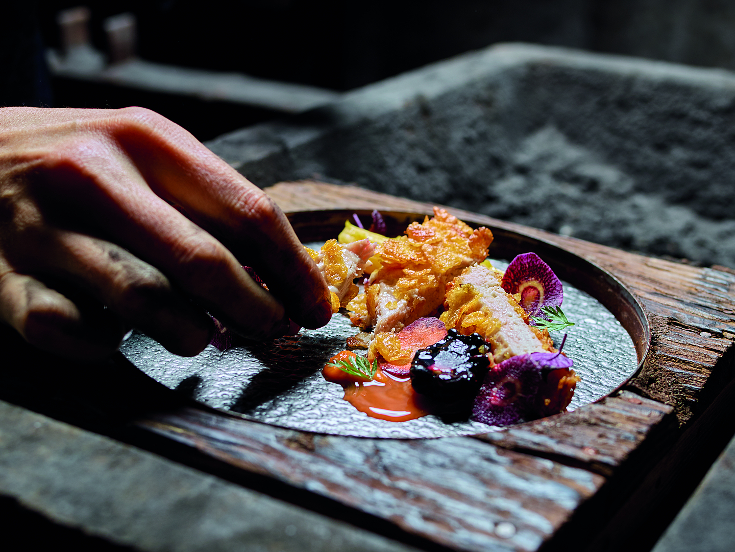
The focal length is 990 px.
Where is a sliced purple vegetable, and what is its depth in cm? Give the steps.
Pixel: (519, 388)
Endpoints: (472, 418), (566, 357)
Apparent size = √((566 − 472)² + (418 − 357)²) = 112 px
Real size ≈ 3.8 cm
Distance from the camera = focal length × real size ÷ apparent size = 990 × 3.8 ÷ 112 = 33.6 cm
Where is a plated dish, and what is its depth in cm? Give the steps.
Pixel: (322, 400)
Endpoints: (146, 372), (643, 317)
Apparent size = √((643 − 146)² + (372 − 317)²) = 500 px
Real size ≈ 18.5 cm
Distance from the camera = focal length × real size ÷ apparent size = 990 × 18.5 ÷ 500 = 36.6 cm
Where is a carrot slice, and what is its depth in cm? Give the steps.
Pixel: (415, 342)
Endpoints: (388, 372), (437, 318)
Apparent size = √((437 − 388)² + (372 − 318)²) = 73 px
Real size ≈ 2.7 cm
Distance from the camera = focal length × real size ÷ apparent size = 990 × 2.7 ÷ 73 = 36.6 cm
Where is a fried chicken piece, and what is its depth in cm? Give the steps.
Pixel: (419, 270)
Endpoints: (360, 325), (468, 226)
Apparent size = √((468 − 360)² + (325 − 226)²) = 147 px
Real size ≈ 5.8 cm
Distance from the camera = focal length × real size ÷ apparent size = 990 × 5.8 ÷ 147 = 39.1 cm
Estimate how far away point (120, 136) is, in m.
0.339
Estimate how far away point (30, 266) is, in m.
0.322
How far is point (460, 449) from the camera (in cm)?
31.1
